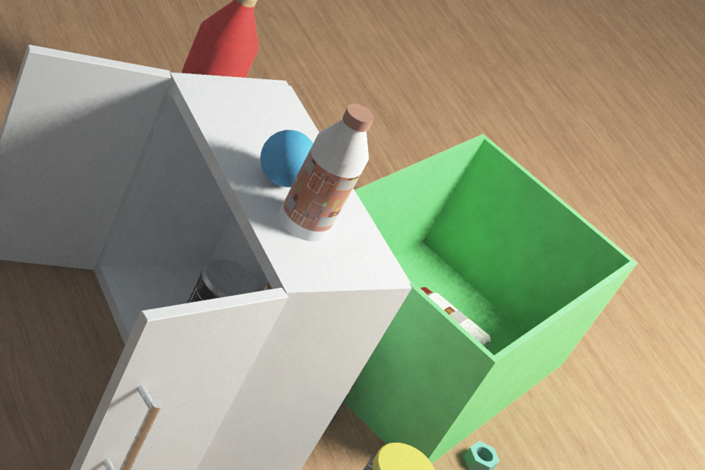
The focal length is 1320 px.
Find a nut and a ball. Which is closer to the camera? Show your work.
Nut: pixel (480, 454), depth ≈ 177.7 cm
Ball: pixel (284, 156), depth ≈ 143.7 cm
Compare the depths: 143.7 < 177.7
Answer: ball
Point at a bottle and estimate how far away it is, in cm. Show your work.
Location: (327, 176)
Edges: (297, 236), (363, 106)
Apparent span = √((363 - 297)² + (236 - 106)²) = 146 px
True span ≈ 16.2 cm
Depth = focal length · true span / apparent span = 1320 · 16.2 / 146 = 146.5 cm
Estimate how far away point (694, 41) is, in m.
3.189
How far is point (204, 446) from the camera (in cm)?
148.2
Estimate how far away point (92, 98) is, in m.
1.543
